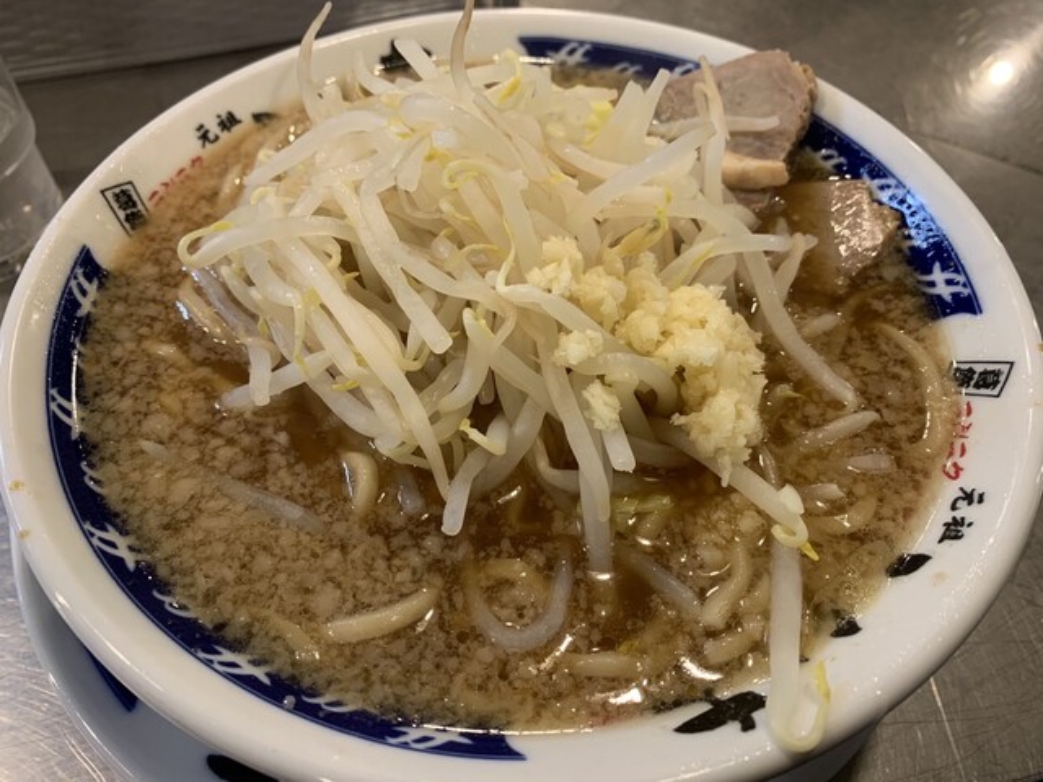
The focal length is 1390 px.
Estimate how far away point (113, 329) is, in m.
0.33
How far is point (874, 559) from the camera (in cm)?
28.6
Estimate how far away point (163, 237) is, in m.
0.35
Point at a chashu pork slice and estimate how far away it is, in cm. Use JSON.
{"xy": [753, 100], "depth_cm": 36.5}
